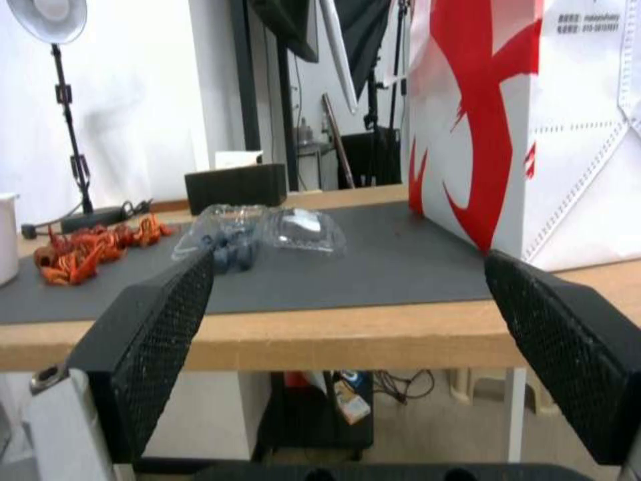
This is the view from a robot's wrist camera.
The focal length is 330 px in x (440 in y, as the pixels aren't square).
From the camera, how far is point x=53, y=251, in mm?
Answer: Roughly 476mm
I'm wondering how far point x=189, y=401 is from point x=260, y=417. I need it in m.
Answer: Roughly 0.267m
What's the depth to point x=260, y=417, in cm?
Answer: Roughly 123.6cm
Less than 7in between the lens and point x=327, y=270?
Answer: Nope
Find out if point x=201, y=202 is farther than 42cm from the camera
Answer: Yep
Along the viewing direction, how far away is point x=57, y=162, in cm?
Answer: Roughly 97.9cm
